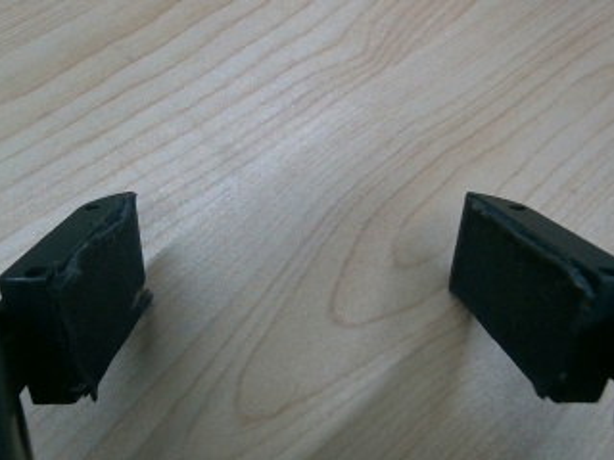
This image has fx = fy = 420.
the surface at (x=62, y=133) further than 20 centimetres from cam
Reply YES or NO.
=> NO.
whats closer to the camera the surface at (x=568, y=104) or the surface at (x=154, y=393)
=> The surface at (x=154, y=393).
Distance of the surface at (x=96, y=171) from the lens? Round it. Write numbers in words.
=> Eleven centimetres.
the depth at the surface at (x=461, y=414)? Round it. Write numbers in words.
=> Nine centimetres.
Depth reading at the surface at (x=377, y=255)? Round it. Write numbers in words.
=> Eleven centimetres.
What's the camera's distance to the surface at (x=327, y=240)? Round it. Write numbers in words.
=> Eleven centimetres.
